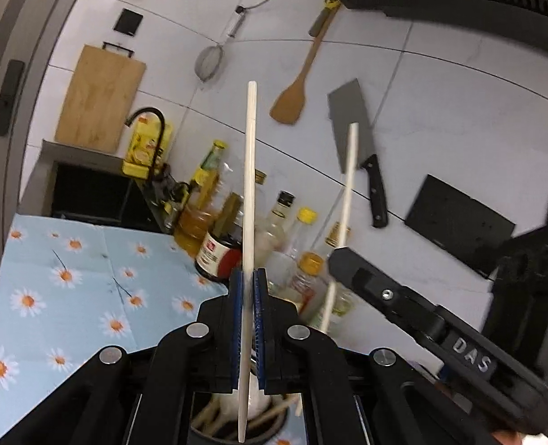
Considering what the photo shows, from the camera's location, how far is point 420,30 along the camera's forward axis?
15.71 inches

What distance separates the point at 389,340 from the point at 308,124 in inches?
18.33

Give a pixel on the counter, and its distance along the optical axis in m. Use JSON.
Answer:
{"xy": [69, 304], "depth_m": 0.333}

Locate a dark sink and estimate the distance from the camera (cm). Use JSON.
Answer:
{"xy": [95, 196], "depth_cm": 87.1}

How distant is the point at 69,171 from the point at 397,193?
0.982 metres

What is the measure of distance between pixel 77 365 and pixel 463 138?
0.647 meters

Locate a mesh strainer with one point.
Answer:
[210,61]

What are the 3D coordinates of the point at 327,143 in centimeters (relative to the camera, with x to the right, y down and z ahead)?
(11.2, -16.1, 54.7)

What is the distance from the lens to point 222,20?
0.896 meters

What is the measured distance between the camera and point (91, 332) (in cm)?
31.8

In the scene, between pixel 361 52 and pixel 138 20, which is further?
pixel 138 20

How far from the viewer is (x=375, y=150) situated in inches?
18.00

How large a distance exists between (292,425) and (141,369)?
38.1 centimetres

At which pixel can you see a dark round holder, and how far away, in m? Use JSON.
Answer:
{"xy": [227, 430], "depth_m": 0.193}

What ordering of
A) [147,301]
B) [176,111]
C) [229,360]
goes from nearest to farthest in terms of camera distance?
[229,360] < [147,301] < [176,111]

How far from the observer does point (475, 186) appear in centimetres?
34.1

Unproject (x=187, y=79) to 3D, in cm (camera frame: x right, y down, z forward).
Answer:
(-33.5, -56.4, 95.7)

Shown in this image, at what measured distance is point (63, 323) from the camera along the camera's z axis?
0.974 feet

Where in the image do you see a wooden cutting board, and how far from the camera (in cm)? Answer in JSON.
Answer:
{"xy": [100, 101], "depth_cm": 78.3}

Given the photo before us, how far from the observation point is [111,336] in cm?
33.3

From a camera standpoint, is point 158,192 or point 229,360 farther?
point 158,192

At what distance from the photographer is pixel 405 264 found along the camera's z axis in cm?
41.5

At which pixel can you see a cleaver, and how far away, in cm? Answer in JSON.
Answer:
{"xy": [349, 106], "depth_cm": 49.9}
